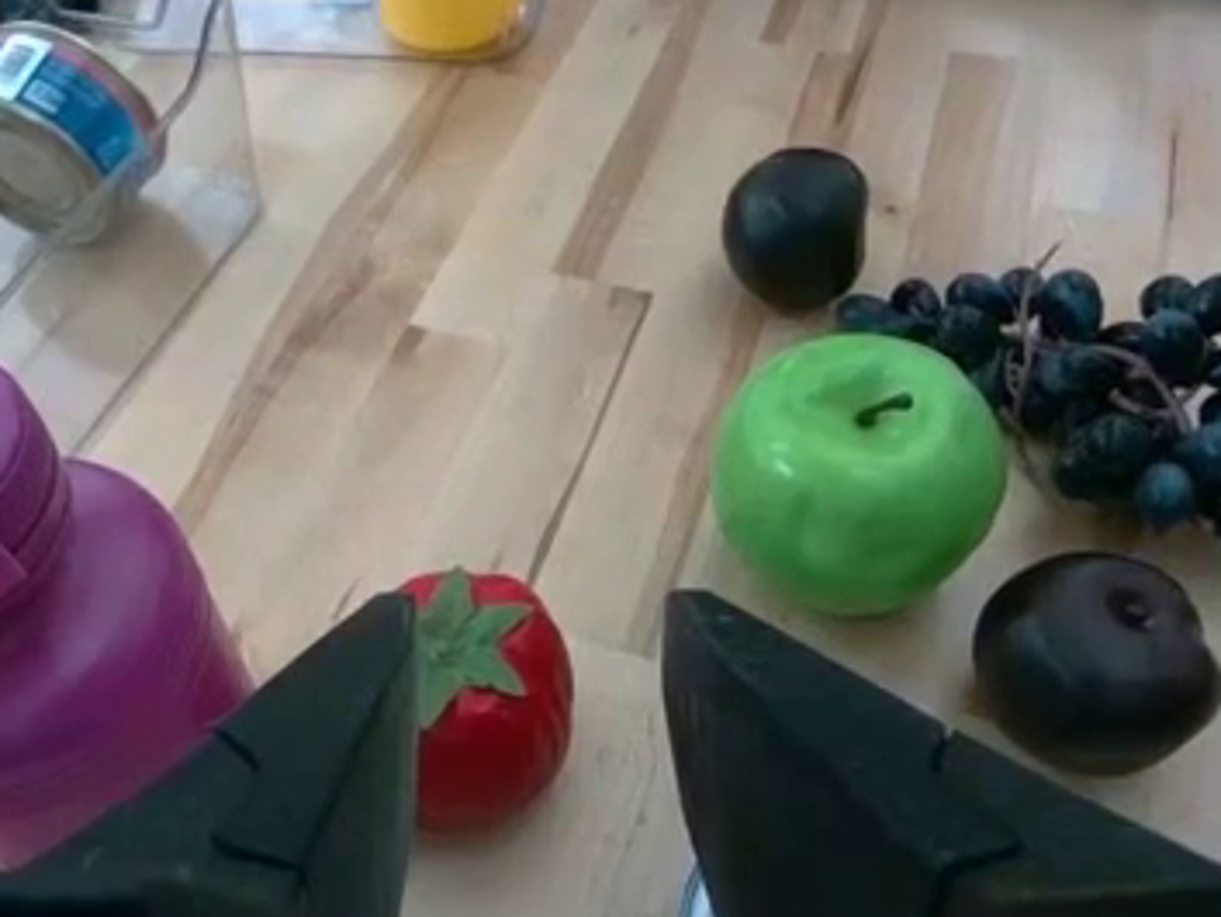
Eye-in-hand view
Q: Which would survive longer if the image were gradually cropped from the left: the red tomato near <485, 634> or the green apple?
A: The green apple.
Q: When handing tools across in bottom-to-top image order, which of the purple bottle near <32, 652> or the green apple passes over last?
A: The green apple.
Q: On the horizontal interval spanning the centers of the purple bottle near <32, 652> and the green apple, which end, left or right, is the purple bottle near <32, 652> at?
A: Left.
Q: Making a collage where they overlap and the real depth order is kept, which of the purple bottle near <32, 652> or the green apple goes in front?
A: The purple bottle.
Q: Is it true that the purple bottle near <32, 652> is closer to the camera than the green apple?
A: Yes.
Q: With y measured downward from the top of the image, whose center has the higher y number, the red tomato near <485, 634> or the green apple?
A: The red tomato.
